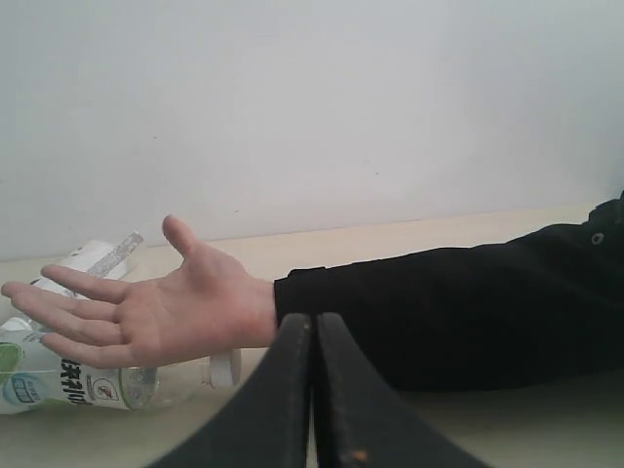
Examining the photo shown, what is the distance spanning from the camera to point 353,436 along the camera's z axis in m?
0.068

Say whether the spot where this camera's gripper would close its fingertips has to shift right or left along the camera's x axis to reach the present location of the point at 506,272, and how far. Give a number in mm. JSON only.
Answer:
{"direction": "right", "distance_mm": 126}

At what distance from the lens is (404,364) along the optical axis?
12.30 inches

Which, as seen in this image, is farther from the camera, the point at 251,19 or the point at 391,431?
the point at 251,19

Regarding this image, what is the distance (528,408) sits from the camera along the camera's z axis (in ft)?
1.230

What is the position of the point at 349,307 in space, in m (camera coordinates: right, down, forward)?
(0.025, 0.061, 0.313)

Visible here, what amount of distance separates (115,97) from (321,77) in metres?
0.267

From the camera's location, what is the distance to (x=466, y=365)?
310 mm

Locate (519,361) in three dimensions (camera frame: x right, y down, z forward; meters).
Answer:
(0.132, 0.093, 0.307)

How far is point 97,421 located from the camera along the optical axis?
40.4cm

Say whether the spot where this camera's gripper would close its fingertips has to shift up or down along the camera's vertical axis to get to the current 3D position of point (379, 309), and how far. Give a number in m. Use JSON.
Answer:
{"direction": "down", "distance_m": 0.030}

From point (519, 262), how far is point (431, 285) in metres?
0.058

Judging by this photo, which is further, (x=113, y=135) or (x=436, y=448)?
(x=113, y=135)

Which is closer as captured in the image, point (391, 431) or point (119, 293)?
point (391, 431)

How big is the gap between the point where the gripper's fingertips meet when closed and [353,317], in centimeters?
19.6

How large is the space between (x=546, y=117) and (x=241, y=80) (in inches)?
15.84

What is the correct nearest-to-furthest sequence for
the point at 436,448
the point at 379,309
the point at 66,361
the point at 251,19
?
the point at 436,448
the point at 379,309
the point at 66,361
the point at 251,19

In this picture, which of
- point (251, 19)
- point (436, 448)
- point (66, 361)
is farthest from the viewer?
point (251, 19)

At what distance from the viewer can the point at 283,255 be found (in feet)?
2.133

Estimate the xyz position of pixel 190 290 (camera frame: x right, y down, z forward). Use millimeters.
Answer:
(-83, 53, 334)

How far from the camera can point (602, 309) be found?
0.955 ft

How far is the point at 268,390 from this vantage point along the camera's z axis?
0.081 m

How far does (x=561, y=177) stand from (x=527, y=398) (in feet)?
1.297

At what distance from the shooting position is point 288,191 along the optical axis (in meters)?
0.684

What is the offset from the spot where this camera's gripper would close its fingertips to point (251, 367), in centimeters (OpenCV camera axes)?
(-5.5, 11.1, 33.0)

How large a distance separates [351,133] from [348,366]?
57.6cm

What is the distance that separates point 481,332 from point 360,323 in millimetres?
76
